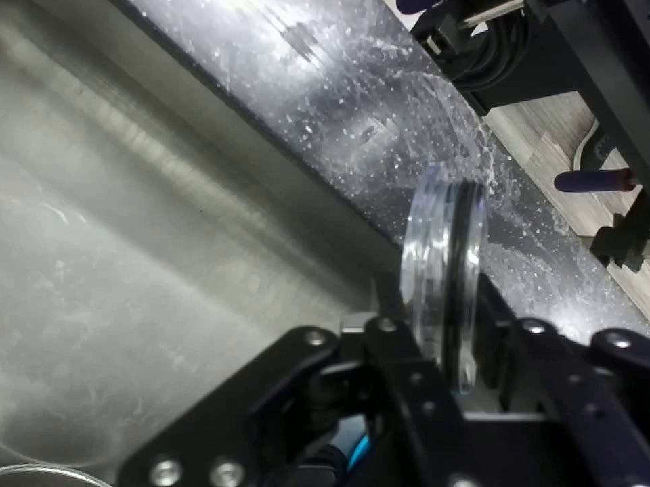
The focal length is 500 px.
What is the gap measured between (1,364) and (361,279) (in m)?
0.234

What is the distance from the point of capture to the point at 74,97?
285 millimetres

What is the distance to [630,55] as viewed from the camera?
333 millimetres

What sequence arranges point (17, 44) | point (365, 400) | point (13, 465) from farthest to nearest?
1. point (13, 465)
2. point (17, 44)
3. point (365, 400)

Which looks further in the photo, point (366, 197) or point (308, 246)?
point (308, 246)

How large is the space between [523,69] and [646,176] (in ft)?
0.420

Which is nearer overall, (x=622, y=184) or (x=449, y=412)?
(x=449, y=412)

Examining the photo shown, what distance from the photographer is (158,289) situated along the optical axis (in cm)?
33.3

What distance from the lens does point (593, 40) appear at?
0.318 m

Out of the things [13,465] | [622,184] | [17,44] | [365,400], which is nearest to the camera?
[365,400]

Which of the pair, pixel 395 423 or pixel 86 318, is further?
pixel 86 318

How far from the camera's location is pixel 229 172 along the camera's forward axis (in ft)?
1.068

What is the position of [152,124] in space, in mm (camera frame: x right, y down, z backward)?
(-103, -71, -302)

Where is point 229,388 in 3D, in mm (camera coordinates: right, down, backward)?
(-19, 30, -102)

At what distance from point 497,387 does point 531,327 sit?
0.021 meters

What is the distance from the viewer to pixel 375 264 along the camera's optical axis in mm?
318

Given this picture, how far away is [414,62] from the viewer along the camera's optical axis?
247mm

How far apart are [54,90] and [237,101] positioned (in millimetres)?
133

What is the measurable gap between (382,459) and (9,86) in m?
0.286

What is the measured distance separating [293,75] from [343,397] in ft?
0.492

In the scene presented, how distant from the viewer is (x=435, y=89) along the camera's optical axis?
0.832 ft

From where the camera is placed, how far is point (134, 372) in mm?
335

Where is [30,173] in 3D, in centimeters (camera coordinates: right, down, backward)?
(-16.6, -4.0, -28.9)
